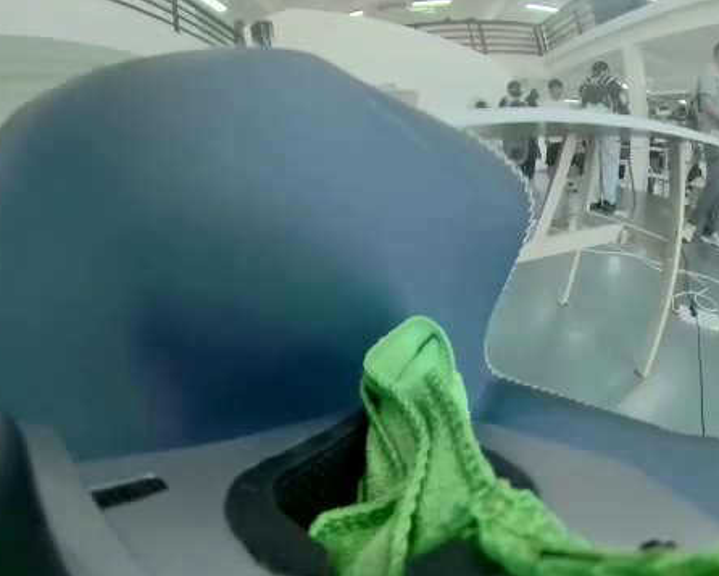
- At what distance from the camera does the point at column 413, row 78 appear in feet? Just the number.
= 8.4
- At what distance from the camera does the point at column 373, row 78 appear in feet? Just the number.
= 8.4
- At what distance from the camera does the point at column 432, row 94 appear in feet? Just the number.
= 8.6
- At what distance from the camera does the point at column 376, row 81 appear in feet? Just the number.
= 8.4
